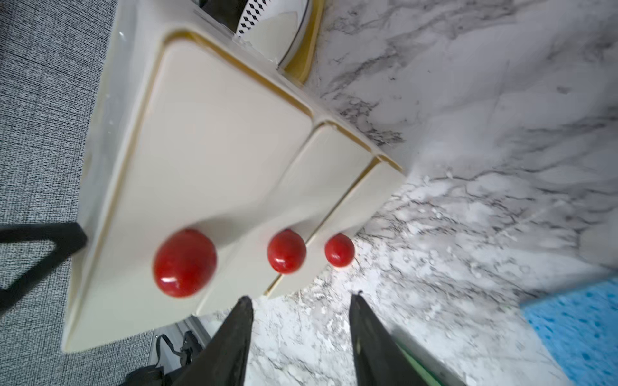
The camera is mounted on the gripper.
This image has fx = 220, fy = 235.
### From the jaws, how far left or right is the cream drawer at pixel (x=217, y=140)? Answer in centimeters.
3.5 centimeters left

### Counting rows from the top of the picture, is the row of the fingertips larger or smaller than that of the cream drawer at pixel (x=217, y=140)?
larger

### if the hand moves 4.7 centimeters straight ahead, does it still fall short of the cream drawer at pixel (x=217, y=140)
no

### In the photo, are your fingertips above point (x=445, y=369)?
yes

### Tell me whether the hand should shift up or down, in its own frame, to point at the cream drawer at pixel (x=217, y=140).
up

